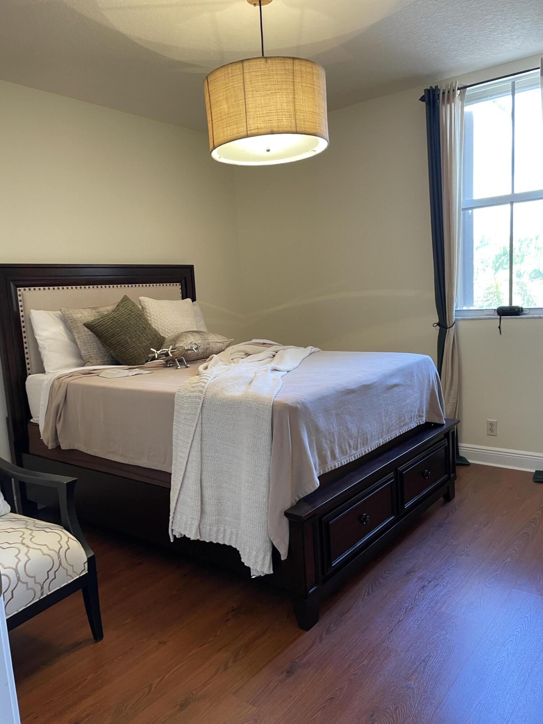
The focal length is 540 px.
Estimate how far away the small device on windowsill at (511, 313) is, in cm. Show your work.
Edges: (498, 330), (522, 307)
Real span ≈ 23.3 cm
Span in pixels = √((522 − 498)² + (330 − 307)²) = 33 px
Distance = focal length × real span ÷ span in pixels = 540 × 23.3 ÷ 33 = 381.3 cm
